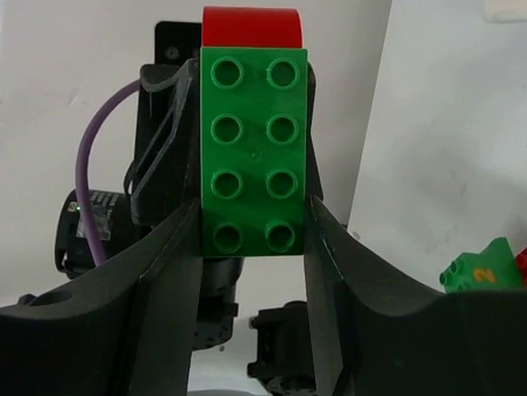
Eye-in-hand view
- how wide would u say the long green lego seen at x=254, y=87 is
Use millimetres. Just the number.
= 31
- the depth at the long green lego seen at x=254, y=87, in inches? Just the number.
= 5.4
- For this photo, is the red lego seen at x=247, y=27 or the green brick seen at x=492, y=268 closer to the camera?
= red lego
